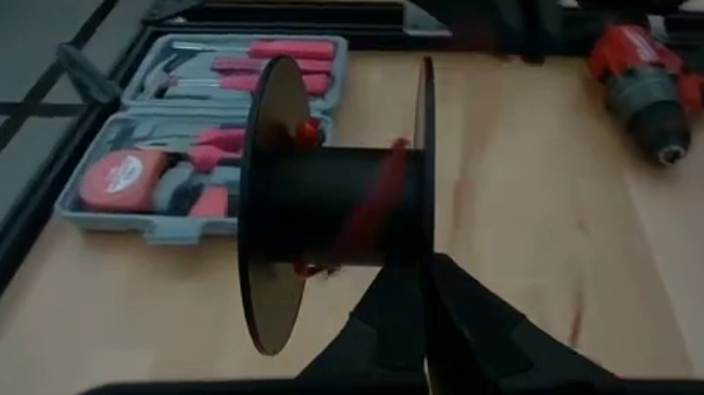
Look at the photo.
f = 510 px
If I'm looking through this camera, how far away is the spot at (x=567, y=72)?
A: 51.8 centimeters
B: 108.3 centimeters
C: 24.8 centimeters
A

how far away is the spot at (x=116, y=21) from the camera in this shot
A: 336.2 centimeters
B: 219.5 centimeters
B

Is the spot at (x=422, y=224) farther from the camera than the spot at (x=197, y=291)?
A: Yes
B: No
B

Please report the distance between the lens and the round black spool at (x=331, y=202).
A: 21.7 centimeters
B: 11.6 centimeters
B

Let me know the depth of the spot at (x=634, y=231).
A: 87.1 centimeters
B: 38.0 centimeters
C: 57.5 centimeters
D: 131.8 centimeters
B

